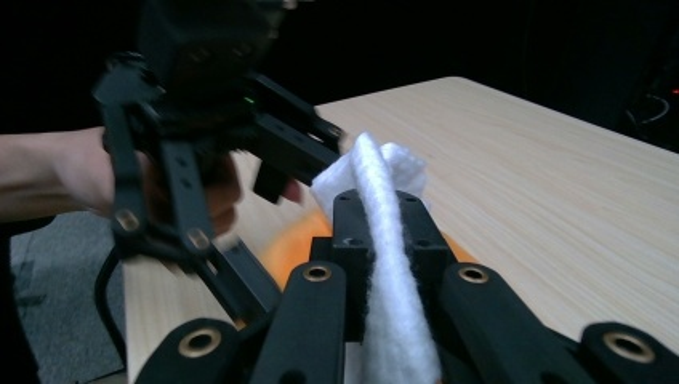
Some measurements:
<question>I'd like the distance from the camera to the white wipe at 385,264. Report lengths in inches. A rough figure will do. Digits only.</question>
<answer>3</answer>
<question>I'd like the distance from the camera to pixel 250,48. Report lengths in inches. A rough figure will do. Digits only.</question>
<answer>5</answer>
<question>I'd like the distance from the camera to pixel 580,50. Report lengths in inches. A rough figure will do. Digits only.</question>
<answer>54</answer>
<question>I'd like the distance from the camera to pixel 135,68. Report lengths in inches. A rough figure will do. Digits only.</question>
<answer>6</answer>
